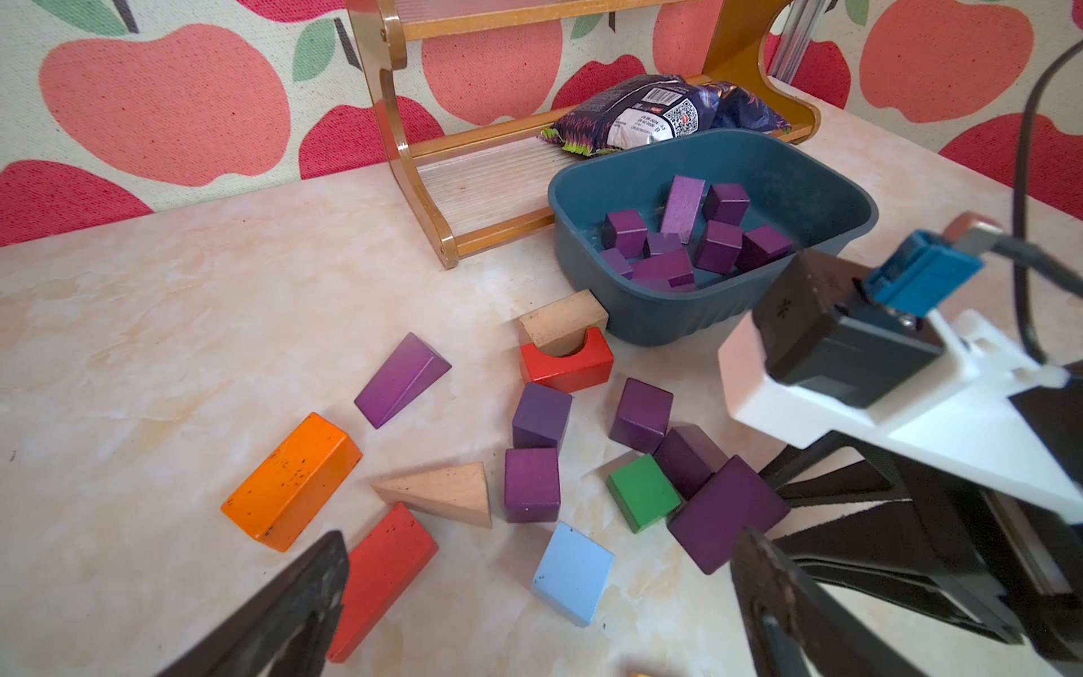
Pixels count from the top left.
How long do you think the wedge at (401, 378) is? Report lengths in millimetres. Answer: approximately 60 millimetres
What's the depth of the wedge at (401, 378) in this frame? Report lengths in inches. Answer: approximately 10.0 inches
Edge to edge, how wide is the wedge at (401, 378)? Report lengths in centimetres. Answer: approximately 3.1 centimetres
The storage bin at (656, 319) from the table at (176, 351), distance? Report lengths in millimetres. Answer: approximately 351 millimetres
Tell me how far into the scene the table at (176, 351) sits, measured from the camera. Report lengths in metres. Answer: approximately 0.283 metres
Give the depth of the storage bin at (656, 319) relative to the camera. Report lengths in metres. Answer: approximately 0.255 metres
